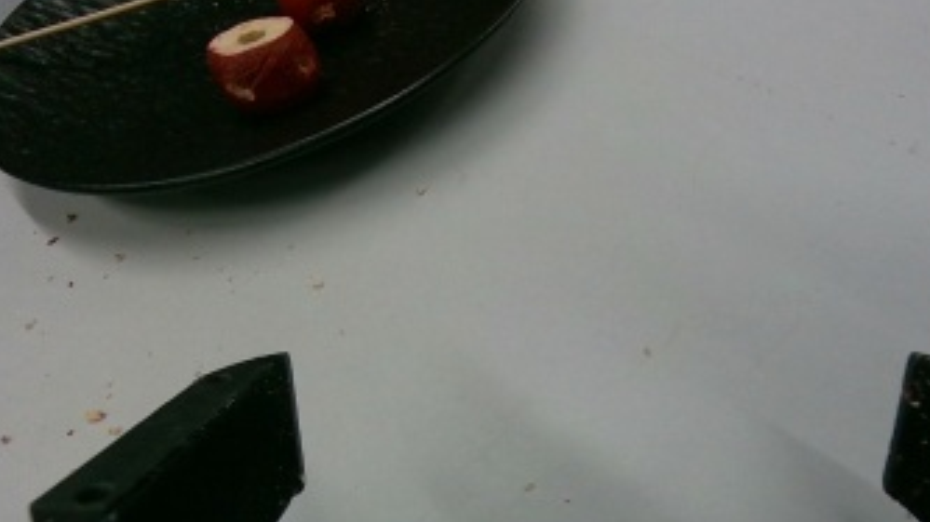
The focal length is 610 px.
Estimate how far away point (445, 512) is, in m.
0.119
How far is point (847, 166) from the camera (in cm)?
15.3
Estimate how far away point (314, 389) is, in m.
0.141
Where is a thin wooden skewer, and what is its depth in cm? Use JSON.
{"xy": [46, 32], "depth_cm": 22.6}
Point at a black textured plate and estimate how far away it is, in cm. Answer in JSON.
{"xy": [101, 115], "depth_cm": 20.0}
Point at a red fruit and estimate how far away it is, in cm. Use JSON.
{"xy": [263, 57], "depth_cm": 17.3}
